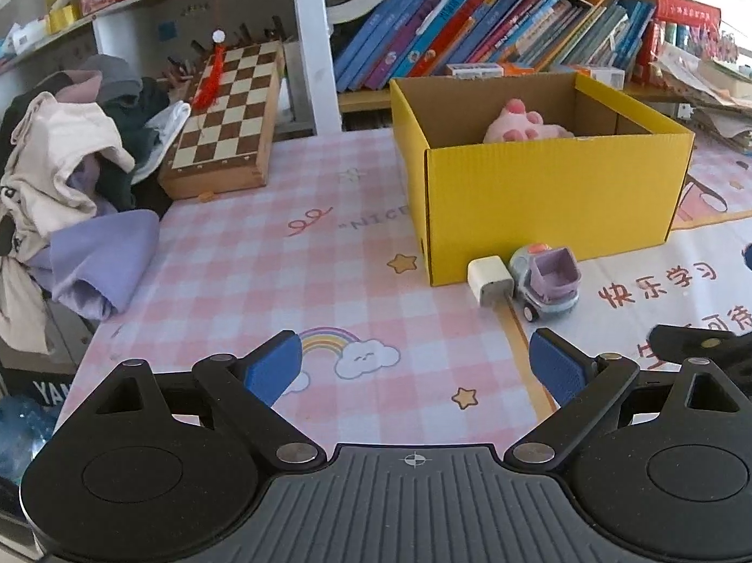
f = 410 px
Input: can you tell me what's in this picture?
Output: a gripper is in front of a table with a pink checked cover, which has an open box with a pink toy inside, a small toy vehicle, a chessboard and a pile of clothes on or around it, with a row of books behind.
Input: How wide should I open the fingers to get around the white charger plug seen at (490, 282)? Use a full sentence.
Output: The estimated width of the white charger plug seen at (490, 282) is 3.1 cm.
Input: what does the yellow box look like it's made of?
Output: cardboard
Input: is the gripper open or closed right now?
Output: it's open.
